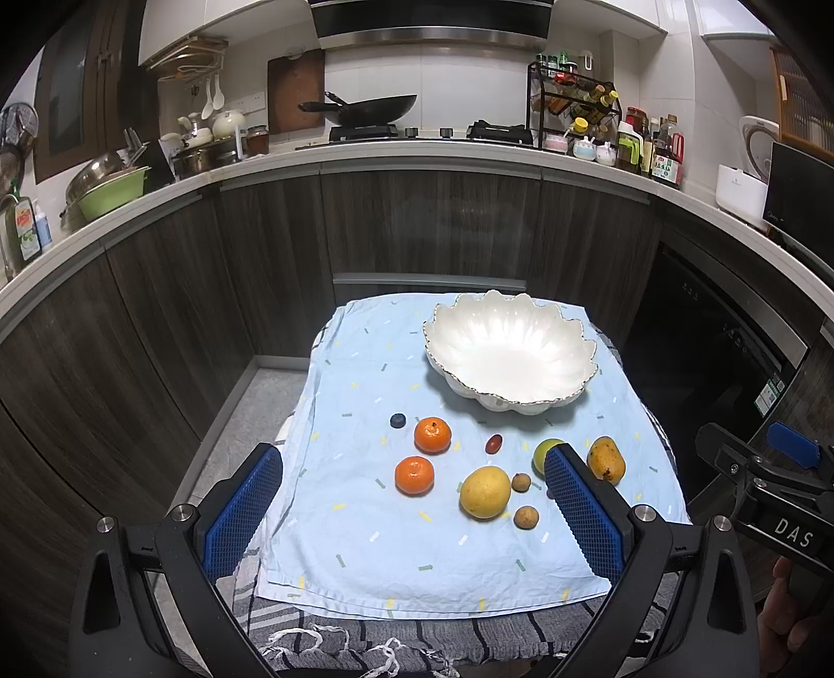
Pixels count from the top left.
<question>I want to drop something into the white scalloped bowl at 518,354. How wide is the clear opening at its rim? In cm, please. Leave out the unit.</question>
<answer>26.4</answer>
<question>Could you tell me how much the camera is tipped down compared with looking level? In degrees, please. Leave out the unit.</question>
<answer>37</answer>
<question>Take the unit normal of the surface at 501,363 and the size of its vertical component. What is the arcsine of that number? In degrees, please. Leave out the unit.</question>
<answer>88</answer>
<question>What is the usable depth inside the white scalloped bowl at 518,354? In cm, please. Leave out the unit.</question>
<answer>5.8</answer>
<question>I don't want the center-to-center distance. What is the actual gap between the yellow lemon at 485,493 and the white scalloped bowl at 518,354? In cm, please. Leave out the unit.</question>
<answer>8.7</answer>
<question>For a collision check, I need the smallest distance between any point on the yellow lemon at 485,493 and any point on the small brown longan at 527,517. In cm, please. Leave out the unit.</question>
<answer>1.7</answer>
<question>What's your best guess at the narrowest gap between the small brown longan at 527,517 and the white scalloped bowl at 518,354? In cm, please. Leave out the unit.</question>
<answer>12.1</answer>
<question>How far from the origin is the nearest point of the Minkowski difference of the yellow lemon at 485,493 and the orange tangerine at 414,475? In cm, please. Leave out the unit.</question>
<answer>3.7</answer>
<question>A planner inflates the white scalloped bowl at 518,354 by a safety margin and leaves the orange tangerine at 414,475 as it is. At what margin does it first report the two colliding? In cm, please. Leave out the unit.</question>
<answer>9.8</answer>
